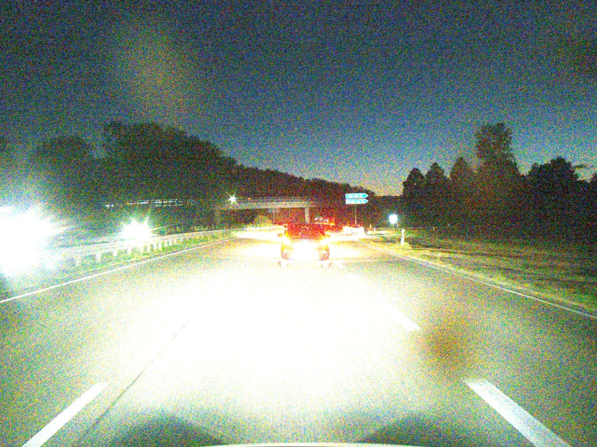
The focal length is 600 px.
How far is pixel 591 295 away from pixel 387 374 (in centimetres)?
732

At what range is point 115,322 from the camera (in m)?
9.04

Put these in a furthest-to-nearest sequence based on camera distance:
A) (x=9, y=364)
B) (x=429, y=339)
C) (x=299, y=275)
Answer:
(x=299, y=275) → (x=429, y=339) → (x=9, y=364)

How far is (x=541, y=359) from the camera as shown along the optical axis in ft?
22.9

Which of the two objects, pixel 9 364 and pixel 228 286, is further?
pixel 228 286

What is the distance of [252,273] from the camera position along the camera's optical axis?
17692mm

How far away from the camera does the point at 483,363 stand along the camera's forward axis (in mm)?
6834

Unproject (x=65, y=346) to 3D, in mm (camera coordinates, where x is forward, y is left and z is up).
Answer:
(7254, 2828, -1430)

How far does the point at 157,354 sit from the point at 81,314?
338 cm

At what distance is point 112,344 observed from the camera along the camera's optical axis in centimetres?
749

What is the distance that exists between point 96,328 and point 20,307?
2.69 meters

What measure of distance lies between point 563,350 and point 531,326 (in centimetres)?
173

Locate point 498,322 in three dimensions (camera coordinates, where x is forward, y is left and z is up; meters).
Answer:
(9.63, -3.17, -1.49)

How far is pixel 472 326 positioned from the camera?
917cm

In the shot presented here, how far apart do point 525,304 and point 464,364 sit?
5583 mm

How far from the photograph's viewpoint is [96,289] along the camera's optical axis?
43.6ft

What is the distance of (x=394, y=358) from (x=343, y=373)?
3.11 feet

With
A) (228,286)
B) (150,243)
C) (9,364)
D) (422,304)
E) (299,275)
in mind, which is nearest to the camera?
(9,364)

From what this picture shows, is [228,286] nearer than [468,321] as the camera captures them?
No

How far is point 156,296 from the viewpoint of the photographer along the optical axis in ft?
39.9

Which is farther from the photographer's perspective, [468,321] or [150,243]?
[150,243]

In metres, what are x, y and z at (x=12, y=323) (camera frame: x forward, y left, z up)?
(8.89, 4.24, -1.41)

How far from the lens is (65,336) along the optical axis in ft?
26.1
